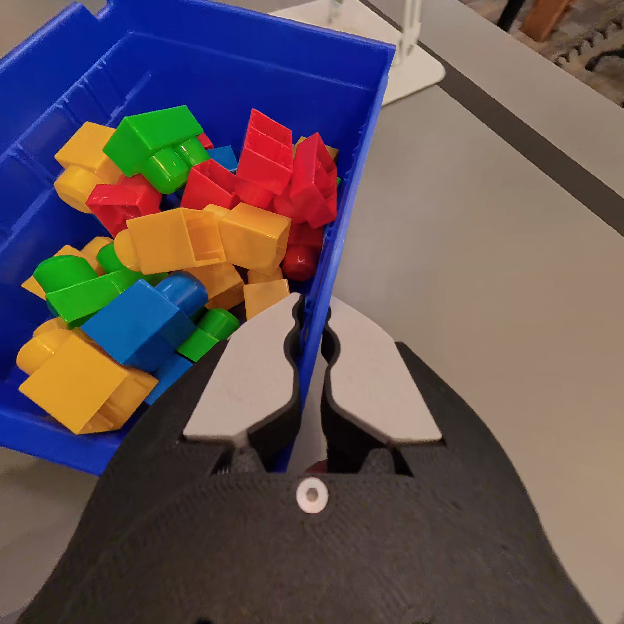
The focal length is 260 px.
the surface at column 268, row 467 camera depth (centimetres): 10.7
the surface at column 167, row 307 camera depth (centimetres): 14.0
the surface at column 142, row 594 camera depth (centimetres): 3.9
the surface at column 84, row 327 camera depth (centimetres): 13.2
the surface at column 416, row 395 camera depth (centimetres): 7.5
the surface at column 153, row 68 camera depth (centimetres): 21.2
